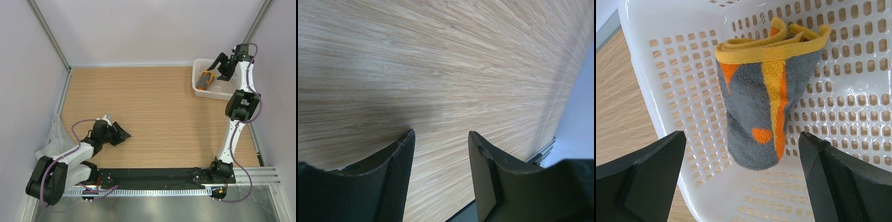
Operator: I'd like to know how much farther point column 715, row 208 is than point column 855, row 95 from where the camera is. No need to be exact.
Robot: 4 cm
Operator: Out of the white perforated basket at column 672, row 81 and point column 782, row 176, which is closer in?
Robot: the white perforated basket at column 672, row 81
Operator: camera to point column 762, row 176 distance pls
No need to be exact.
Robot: 27 cm
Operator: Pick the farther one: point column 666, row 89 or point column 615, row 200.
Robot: point column 666, row 89
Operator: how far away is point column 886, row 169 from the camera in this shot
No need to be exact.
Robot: 22 cm
